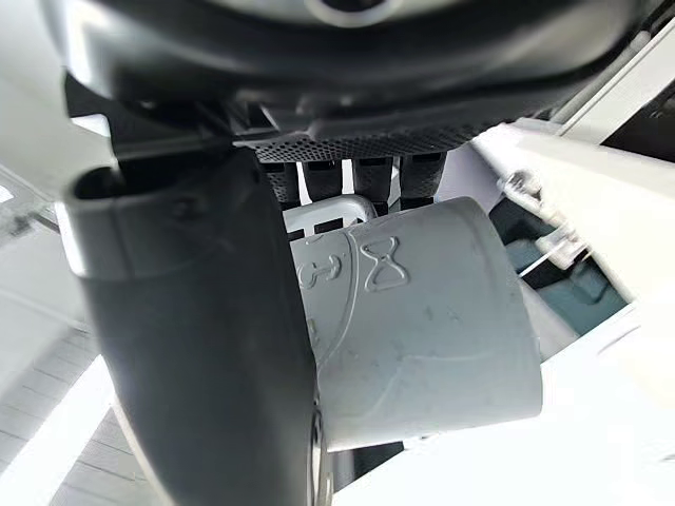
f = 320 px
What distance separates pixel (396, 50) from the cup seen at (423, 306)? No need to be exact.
Approx. 59 millimetres.
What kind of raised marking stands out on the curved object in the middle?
It has a raised outline shaped like an hourglass.
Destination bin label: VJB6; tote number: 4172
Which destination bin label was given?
VJB6
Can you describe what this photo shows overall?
A close-up view from a gripper shows its dark parts across the top and left side, next to a pale grey, rounded object with raised markings. Behind it are a white slotted item, pale bright surfaces and a darker area with some metallic parts on the right.
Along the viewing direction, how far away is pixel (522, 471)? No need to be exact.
Approx. 811 millimetres.
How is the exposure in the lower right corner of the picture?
Very bright and washed out
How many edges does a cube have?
Twelve
